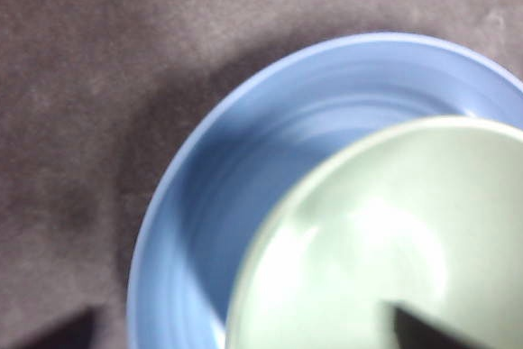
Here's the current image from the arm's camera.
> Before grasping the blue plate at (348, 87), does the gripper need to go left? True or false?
False
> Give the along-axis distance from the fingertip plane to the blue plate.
Approximately 6.3 centimeters.
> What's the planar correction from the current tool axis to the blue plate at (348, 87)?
Right by 3.9 centimeters, up by 6.1 centimeters.
